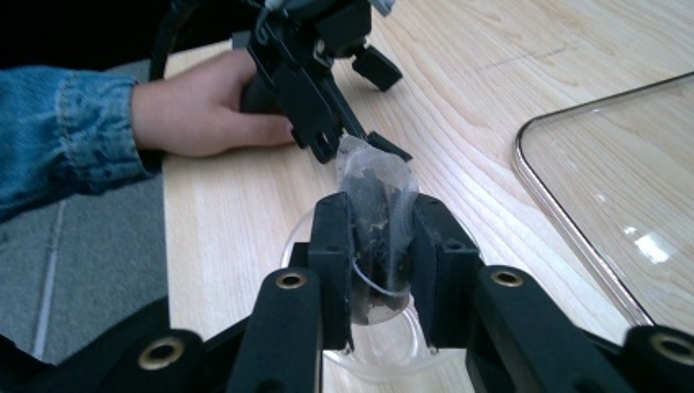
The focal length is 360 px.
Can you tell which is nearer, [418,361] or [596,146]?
[418,361]

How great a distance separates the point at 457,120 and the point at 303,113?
0.471 ft

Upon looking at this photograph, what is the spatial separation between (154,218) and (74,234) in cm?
21.7

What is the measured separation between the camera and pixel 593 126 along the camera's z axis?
27.9cm

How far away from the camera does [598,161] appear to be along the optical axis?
0.26m

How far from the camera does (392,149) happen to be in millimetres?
234

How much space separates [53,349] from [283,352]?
102.5 cm

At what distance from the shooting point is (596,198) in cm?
24.1

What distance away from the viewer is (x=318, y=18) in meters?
0.20

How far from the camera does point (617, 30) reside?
1.147 feet

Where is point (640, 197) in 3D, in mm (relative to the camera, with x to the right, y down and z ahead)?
(200, 1, 240)

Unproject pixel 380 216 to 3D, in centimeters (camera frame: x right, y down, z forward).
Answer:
(0.9, 0.5, 9.3)

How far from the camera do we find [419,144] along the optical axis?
28.3 centimetres

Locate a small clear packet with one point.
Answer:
(377, 185)

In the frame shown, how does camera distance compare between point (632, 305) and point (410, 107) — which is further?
point (410, 107)

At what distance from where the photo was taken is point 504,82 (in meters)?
0.32

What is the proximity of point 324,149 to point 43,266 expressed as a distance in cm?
105.9

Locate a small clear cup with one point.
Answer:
(385,347)

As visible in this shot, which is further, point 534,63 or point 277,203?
point 534,63
